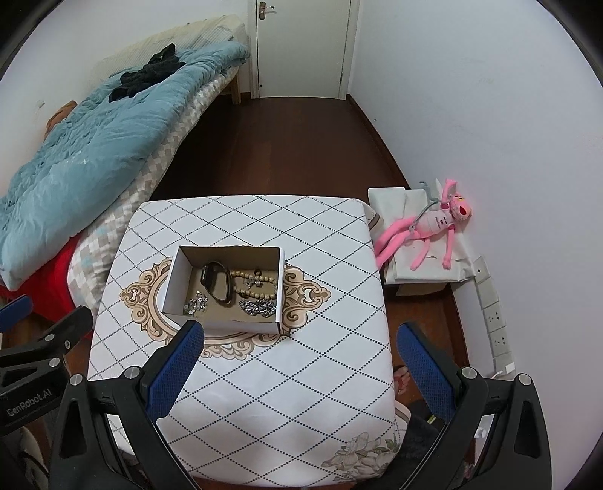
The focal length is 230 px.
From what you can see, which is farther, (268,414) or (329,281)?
(329,281)

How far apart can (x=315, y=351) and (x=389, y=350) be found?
12.4 cm

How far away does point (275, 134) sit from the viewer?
1448 mm

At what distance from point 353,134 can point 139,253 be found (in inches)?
62.54

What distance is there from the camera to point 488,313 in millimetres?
568

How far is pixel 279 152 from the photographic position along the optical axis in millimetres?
1326

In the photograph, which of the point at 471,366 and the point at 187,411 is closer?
the point at 187,411

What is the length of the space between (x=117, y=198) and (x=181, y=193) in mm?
691

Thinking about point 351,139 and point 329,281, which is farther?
point 351,139

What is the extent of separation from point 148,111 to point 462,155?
110.8 cm

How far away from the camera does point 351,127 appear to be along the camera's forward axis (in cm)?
156.9

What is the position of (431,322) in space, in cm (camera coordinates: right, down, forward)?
(52.4, 26.5, 79.4)

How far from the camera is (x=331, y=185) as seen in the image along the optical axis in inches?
46.85

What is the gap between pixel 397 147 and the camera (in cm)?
115.1

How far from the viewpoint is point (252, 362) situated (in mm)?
323

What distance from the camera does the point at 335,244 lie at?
0.444m

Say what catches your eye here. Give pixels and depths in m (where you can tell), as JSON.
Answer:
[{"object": "small silver chain", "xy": [196, 303]}, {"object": "larger silver chain", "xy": [258, 305]}, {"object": "black band", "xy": [218, 281]}, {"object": "open cardboard box", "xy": [221, 324], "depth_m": 0.310}, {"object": "pink plush toy", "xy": [430, 230], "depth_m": 0.739}, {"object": "patterned table", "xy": [283, 377], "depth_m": 0.314}]

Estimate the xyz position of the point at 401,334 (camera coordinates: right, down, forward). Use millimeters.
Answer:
(50, 39, 102)
